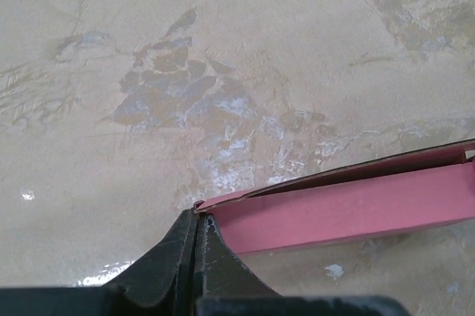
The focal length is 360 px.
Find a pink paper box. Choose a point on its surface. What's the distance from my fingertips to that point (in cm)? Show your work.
Where the fingertips would meet: pixel (199, 222), depth ≈ 14.8 cm
Pink paper box: pixel (428, 188), depth ≈ 15.1 cm
Forward = object depth − fingertip depth = 15.1 − 14.8 = 0.3 cm
Right of the fingertips ≈ 9.8 cm
Down from the fingertips ≈ -1.4 cm
Total distance = √(forward² + right² + down²) = √(0.3² + 9.8² + (-1.4)²) = 9.9 cm
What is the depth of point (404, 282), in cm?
21.6
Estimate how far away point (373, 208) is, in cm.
15.2
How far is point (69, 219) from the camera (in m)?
0.240
